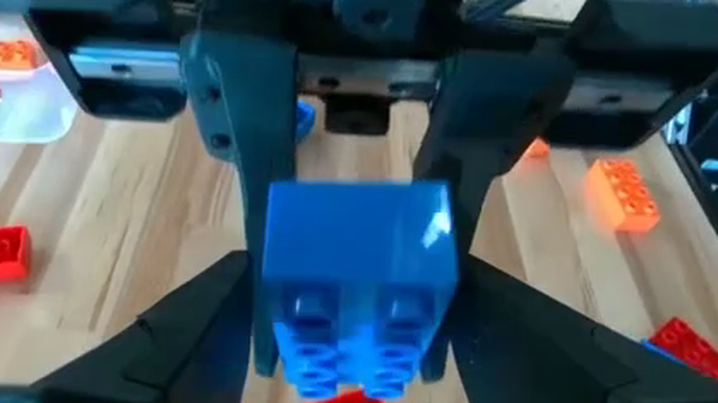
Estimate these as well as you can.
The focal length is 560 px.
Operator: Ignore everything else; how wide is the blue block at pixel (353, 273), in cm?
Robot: ~3.0 centimetres.
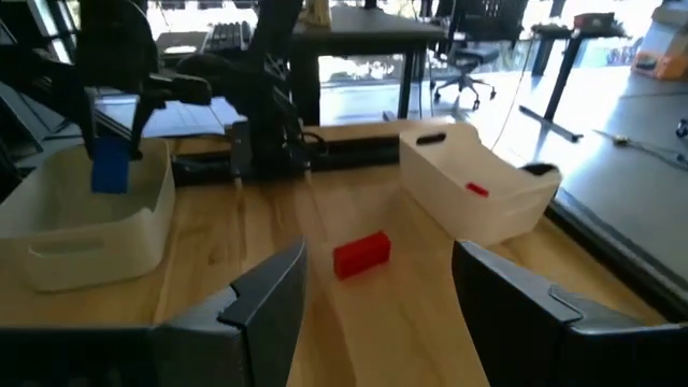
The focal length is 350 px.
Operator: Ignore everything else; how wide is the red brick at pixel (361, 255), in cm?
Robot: ~3.6 centimetres.
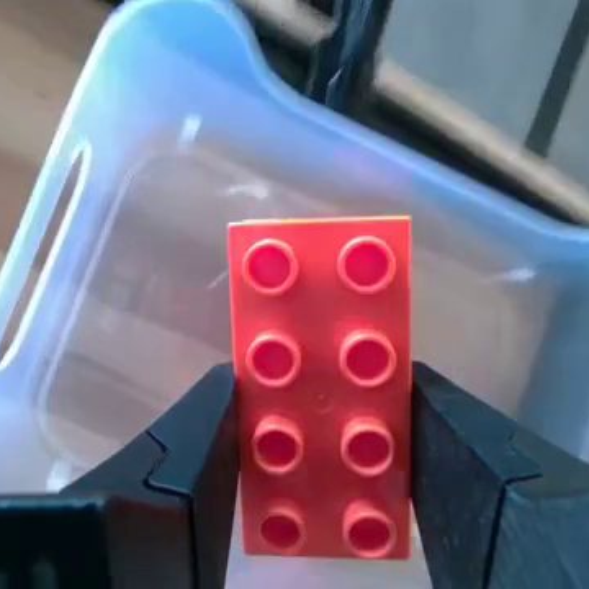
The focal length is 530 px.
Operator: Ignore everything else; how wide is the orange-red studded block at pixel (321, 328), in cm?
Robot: ~3.1 centimetres.
